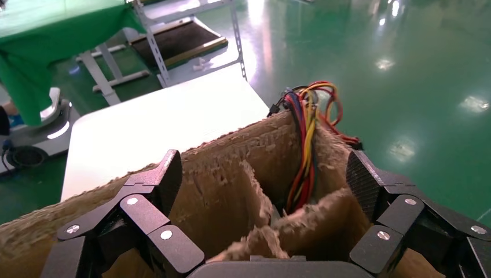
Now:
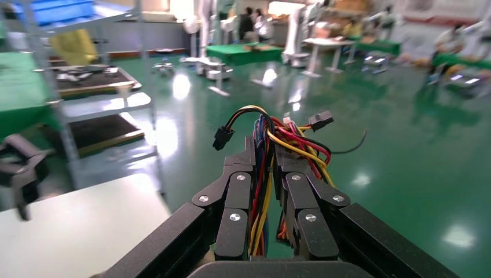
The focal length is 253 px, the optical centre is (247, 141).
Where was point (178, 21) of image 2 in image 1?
out of view
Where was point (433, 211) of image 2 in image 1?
out of view
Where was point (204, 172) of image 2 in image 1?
[290, 83]
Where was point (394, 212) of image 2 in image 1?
out of view
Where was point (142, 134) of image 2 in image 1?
[224, 41]
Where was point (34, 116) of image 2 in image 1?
[118, 17]
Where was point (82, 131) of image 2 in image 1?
[165, 44]
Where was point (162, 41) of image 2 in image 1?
out of view
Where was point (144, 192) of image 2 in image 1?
[235, 86]
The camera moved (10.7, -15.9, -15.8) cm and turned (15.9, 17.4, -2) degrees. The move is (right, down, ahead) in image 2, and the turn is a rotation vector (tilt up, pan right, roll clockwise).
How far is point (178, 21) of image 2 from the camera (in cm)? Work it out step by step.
In image 1: out of view, so can't triangulate
Estimated depth: about 606.2 cm
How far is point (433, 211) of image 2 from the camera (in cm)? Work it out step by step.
In image 1: out of view, so can't triangulate
Estimated depth: about 214.4 cm
